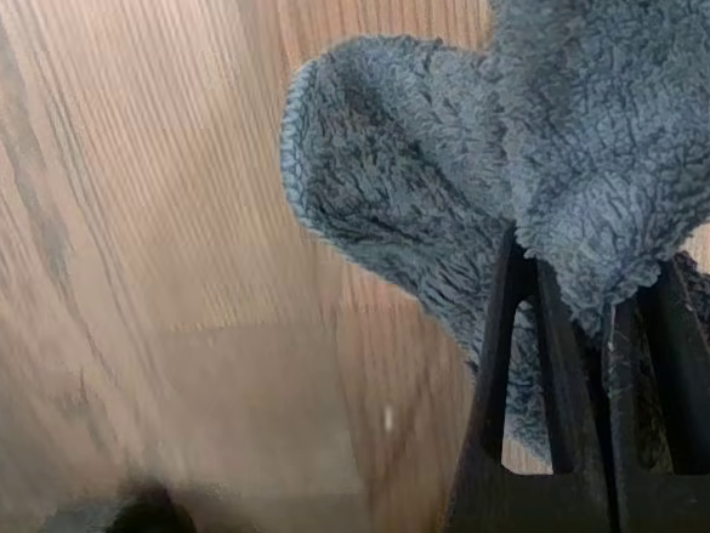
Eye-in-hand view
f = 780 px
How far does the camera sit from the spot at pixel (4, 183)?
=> roughly 54.5 centimetres
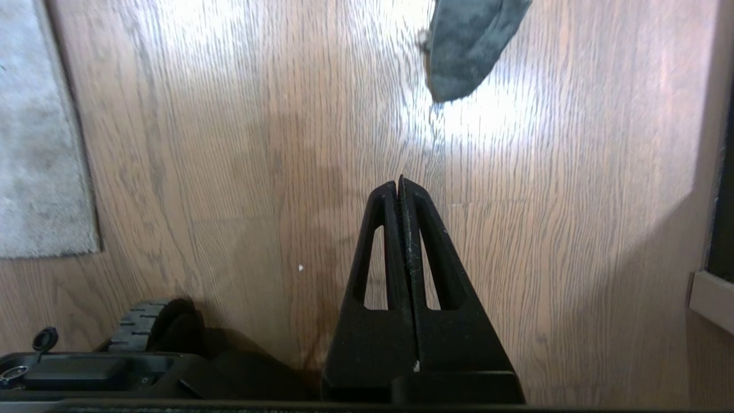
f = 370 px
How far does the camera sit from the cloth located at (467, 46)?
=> roughly 44.9 centimetres
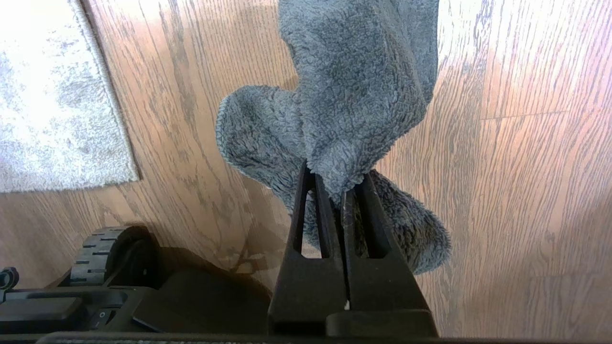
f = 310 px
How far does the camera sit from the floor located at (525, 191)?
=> roughly 49.2 centimetres
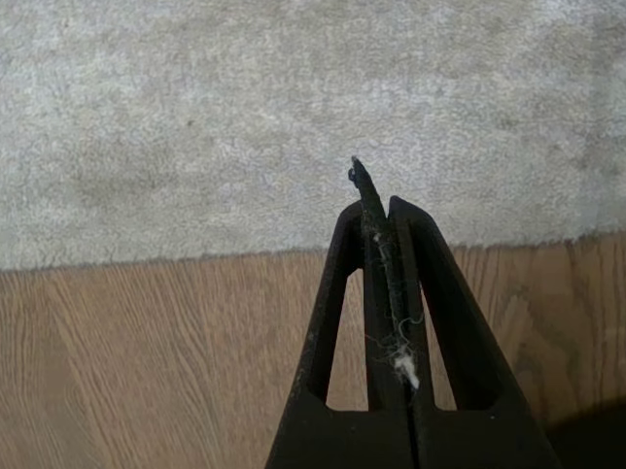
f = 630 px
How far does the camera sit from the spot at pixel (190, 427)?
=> roughly 59.6 centimetres
